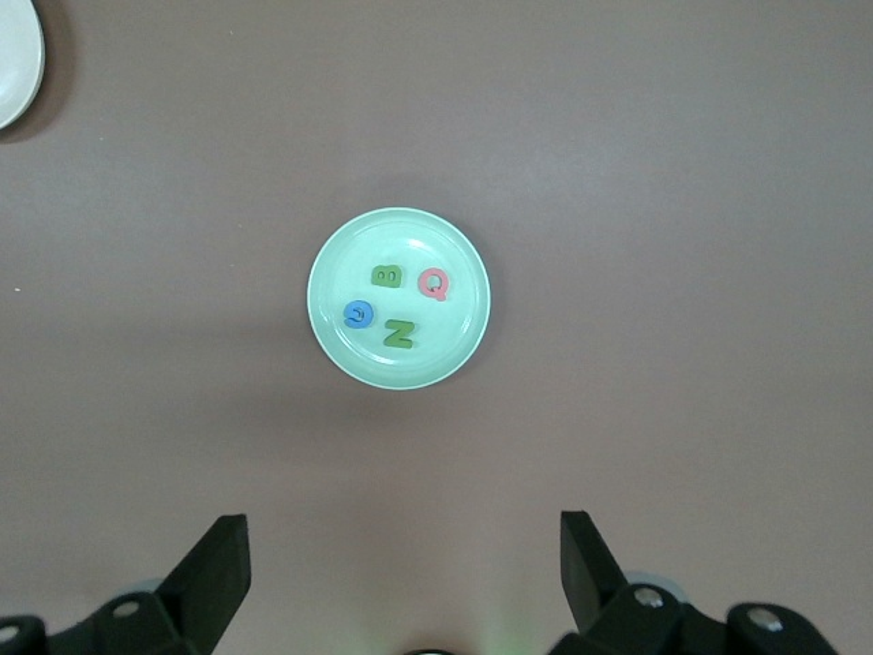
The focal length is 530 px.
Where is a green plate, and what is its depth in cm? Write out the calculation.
Position in the image: (398, 296)
Opposite edges: (334, 234), (462, 362)
Apparent size = √((462 - 334)² + (362 - 234)²) = 181 px
True size ≈ 19.7 cm
Distance from the camera = focal length · true size / apparent size = 530 · 19.7 / 181 = 57.7 cm
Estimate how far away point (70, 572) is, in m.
0.67
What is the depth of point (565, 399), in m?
0.61
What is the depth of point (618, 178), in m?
0.57
